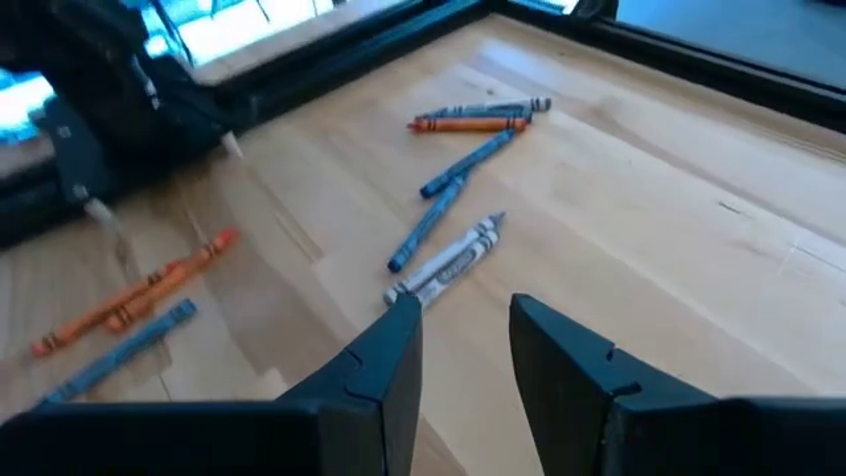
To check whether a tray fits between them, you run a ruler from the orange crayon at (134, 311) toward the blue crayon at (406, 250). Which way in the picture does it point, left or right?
right
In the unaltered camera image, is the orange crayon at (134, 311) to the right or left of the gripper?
left
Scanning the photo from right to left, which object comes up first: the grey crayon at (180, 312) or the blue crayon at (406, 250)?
the blue crayon
